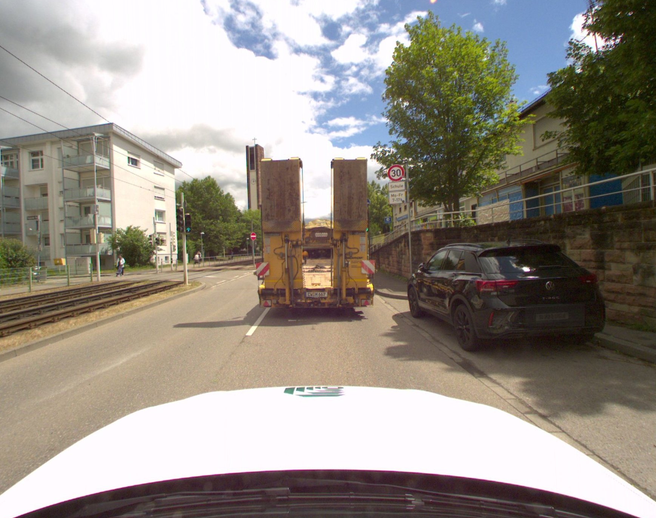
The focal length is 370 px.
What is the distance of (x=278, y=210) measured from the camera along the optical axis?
763 cm

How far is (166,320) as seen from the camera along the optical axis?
26.1 feet

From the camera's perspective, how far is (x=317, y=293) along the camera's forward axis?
8.15m

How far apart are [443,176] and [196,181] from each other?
45.1m

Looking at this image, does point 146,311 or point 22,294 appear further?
point 22,294

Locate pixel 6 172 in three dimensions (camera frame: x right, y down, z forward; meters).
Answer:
(-32.64, -8.64, 35.13)

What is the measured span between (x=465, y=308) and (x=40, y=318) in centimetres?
958

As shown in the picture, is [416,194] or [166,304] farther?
[416,194]

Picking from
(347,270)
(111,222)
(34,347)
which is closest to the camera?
(34,347)

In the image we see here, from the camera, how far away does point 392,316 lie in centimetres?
815

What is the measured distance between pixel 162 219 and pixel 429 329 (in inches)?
1650

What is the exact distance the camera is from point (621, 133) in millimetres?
8196

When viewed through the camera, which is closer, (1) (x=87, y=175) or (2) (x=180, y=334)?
(2) (x=180, y=334)

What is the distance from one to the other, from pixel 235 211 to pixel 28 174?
26616mm

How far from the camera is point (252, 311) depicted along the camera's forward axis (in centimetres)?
895

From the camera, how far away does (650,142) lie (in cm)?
801

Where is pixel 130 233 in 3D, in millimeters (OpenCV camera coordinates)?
(-18353, -2362, 32970)

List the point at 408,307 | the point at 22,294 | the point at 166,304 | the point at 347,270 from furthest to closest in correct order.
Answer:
the point at 22,294, the point at 166,304, the point at 408,307, the point at 347,270

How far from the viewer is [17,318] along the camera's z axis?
960 centimetres

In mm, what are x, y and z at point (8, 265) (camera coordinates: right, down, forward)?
(-16276, 323, 17781)

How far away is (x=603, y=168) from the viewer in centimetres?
1033

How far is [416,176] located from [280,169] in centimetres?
1229

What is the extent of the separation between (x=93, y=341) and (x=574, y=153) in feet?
40.7
